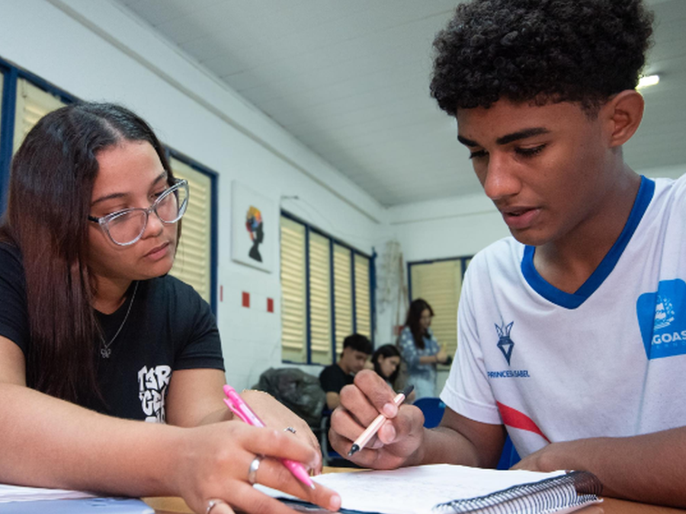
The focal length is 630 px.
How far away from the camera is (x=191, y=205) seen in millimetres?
4683

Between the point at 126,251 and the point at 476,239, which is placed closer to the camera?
the point at 126,251

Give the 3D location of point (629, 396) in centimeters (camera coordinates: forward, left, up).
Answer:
(104, -47, -23)

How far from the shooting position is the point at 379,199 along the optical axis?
8.30m

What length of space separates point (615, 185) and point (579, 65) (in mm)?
232

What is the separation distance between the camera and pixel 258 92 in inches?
211

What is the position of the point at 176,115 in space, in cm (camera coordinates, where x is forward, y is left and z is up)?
(456, 119, 101)

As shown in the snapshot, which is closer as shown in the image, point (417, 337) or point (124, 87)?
point (124, 87)

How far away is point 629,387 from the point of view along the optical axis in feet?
3.41

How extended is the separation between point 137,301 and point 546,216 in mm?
836

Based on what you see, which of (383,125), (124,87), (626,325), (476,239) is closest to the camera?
(626,325)

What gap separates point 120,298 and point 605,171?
3.18ft

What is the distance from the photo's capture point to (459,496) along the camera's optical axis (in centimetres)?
65

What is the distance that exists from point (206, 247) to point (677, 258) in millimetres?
4083

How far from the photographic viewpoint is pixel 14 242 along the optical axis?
1.14 meters

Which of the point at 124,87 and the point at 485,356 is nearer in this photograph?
the point at 485,356

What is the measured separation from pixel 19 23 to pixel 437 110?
345 cm

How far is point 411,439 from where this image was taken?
0.97 meters

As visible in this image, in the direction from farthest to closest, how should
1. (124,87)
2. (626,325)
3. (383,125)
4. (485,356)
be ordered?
(383,125), (124,87), (485,356), (626,325)

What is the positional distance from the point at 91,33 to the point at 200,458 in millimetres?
3839

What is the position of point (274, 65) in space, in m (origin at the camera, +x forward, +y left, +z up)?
(4.93, 0.53, 1.48)

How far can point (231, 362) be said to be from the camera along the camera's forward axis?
15.9 feet

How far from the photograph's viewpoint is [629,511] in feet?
2.38
